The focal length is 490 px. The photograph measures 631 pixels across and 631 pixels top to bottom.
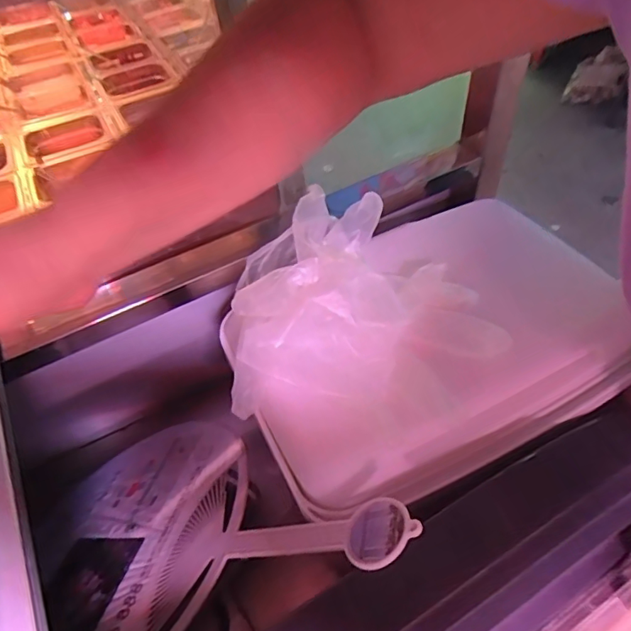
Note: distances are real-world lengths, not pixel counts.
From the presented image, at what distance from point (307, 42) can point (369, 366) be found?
0.663 ft

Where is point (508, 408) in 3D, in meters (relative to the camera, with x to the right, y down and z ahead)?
(0.135, 0.065, 0.343)

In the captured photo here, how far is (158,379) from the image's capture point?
55.5cm

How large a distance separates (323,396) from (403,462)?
68mm

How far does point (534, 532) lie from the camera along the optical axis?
11.09 inches

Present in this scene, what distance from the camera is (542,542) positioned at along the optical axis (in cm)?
28.4

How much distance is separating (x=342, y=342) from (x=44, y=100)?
1053 millimetres

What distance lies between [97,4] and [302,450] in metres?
1.378

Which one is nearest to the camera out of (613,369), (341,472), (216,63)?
(216,63)

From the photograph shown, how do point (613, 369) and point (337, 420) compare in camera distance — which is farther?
point (613, 369)

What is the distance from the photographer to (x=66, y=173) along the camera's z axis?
87.5 centimetres

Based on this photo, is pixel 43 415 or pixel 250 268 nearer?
pixel 250 268

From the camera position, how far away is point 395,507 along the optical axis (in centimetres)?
28.9

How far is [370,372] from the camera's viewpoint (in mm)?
328

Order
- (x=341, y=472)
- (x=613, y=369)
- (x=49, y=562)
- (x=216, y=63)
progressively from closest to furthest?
(x=216, y=63), (x=341, y=472), (x=613, y=369), (x=49, y=562)

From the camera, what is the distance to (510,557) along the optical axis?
0.276m

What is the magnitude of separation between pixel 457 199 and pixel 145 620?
1.644 ft

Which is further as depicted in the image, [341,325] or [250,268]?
[250,268]

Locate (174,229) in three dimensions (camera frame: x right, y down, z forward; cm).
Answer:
(-8.3, -5.0, 28.8)

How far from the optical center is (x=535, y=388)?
1.148ft

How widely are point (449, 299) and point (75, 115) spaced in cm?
93.0

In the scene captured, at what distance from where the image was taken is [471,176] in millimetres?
553

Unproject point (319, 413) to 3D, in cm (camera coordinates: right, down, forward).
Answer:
(0.3, 6.5, 32.4)
